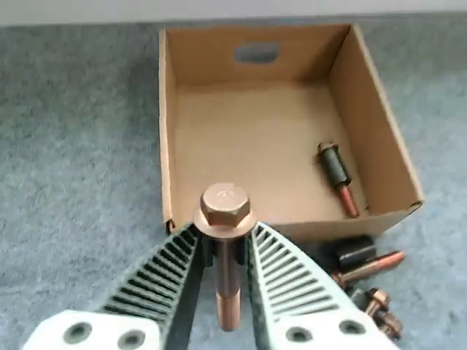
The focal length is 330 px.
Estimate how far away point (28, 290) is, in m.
0.24
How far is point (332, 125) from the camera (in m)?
0.33
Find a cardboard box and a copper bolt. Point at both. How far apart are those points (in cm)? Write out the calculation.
Cardboard box: at (252, 96), depth: about 33.7 cm
Copper bolt: at (390, 260), depth: about 26.3 cm
Offset across the image: about 17.9 cm
Depth offset = 33.7 - 26.3 = 7.4 cm
Straight-line distance = sqrt(offset across the image^2 + depth offset^2) = sqrt(17.9^2 + 7.4^2) = 19.4 cm
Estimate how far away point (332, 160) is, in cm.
29.1
